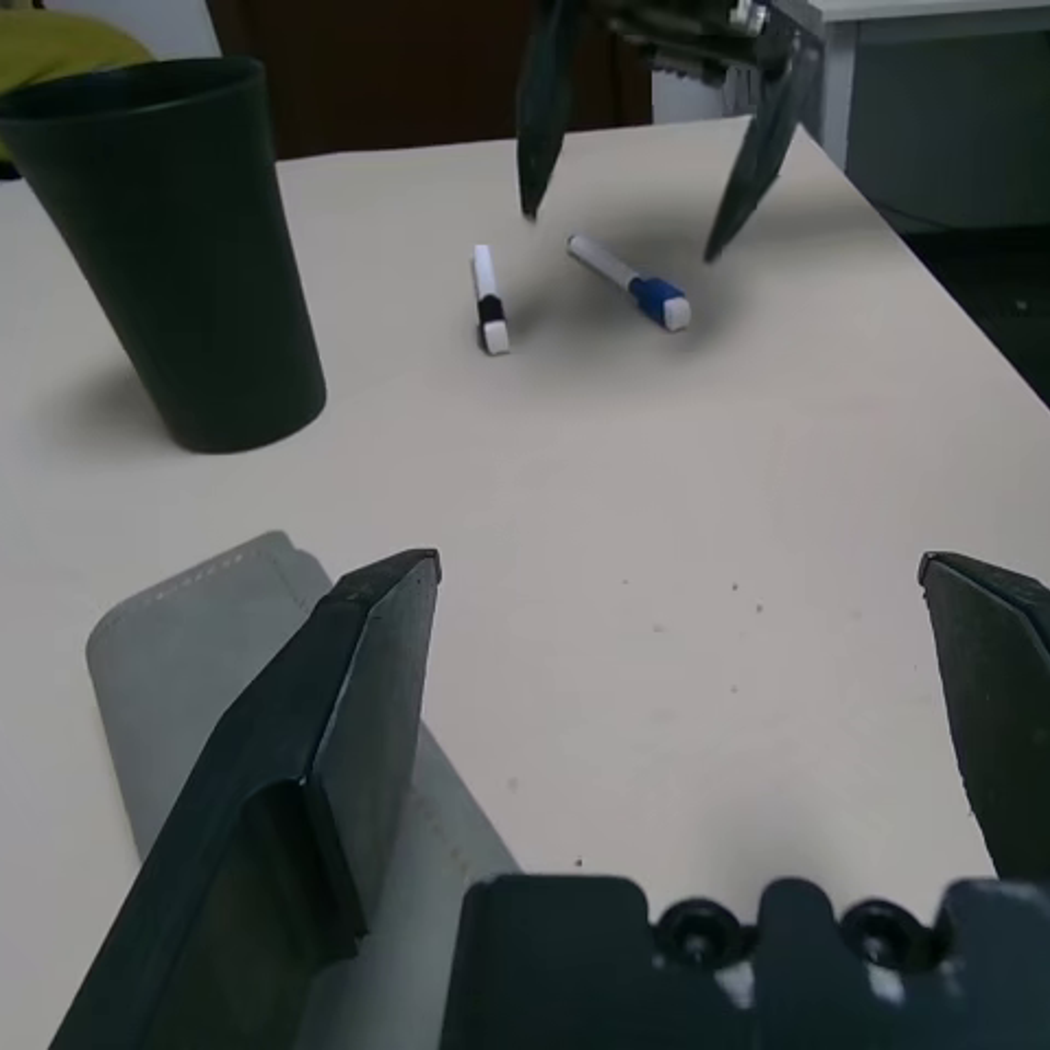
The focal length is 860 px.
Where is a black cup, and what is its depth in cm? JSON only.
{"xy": [147, 158], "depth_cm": 24.1}
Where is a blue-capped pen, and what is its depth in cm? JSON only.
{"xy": [663, 300], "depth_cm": 35.9}
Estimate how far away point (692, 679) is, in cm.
21.1
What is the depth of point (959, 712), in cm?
10.8
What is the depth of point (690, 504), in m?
0.266
